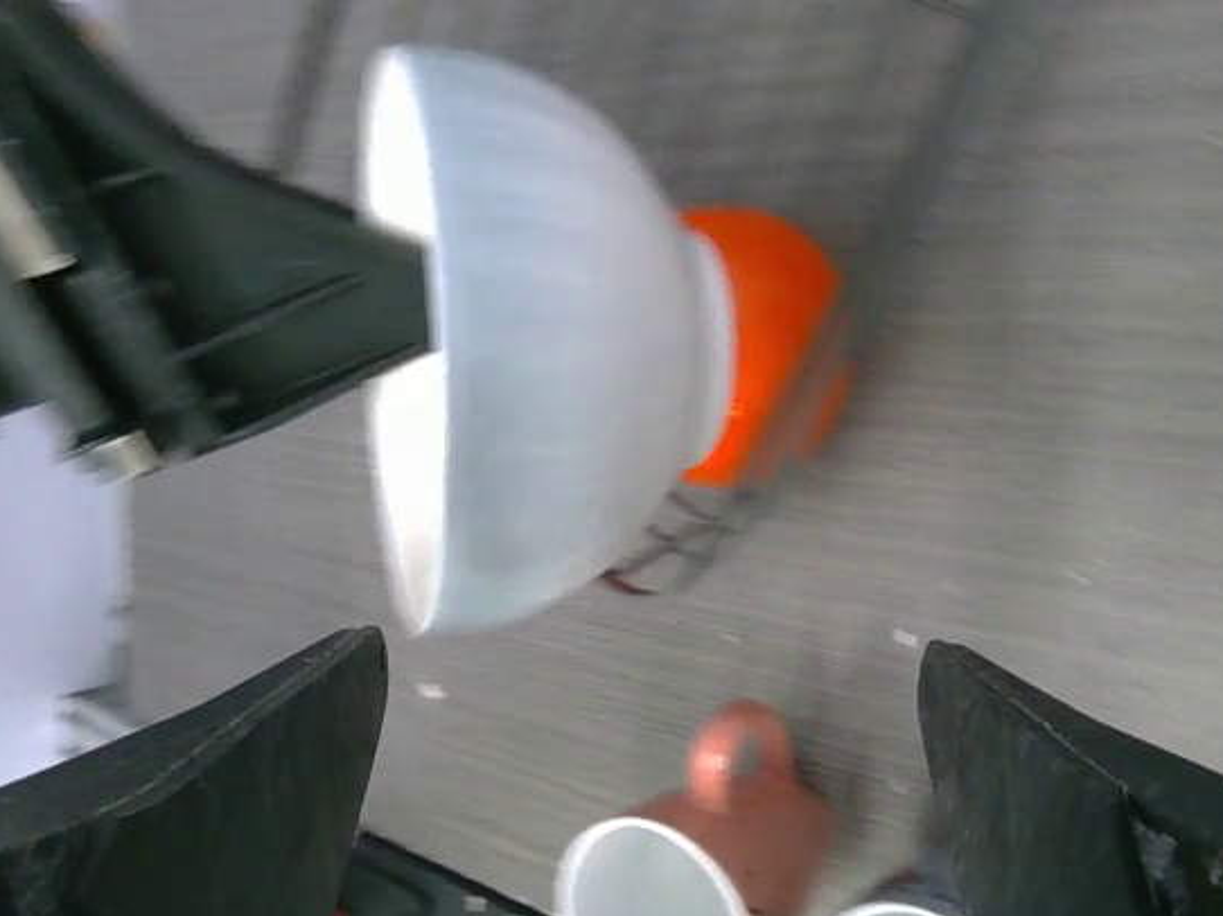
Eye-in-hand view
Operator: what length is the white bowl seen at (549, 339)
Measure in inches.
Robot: 4.0 in
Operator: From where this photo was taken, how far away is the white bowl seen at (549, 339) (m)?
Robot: 0.173 m
